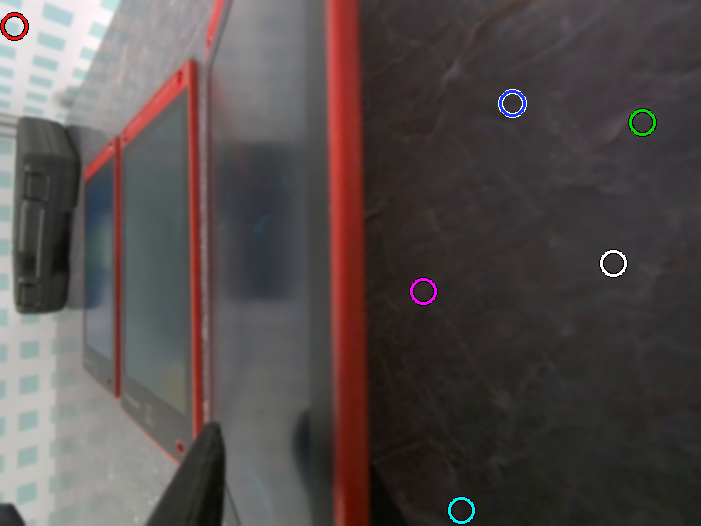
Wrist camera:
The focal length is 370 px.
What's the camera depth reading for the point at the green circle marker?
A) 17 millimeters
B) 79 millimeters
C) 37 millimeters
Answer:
B
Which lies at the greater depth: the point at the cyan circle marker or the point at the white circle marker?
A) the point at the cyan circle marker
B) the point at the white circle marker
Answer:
A
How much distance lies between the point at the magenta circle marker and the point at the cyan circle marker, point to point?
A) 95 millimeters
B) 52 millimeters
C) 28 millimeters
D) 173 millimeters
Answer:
B
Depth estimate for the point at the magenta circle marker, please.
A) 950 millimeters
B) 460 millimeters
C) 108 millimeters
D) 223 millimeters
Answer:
C
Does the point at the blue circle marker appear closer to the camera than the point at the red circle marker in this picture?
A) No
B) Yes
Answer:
B
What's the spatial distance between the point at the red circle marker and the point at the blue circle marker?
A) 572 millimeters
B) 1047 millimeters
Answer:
A
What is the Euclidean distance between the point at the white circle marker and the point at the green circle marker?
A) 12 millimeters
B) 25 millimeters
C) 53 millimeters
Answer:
B
